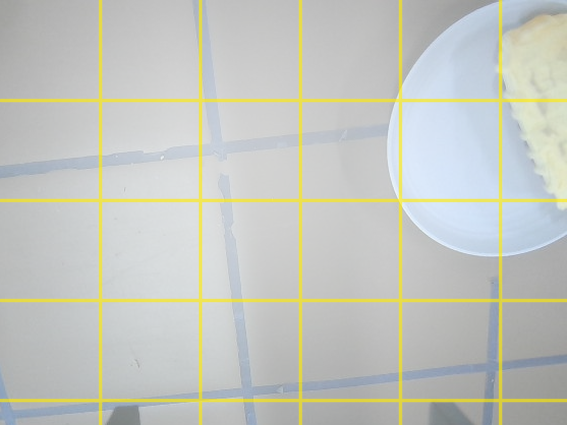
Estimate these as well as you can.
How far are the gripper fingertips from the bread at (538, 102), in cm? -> 32.4
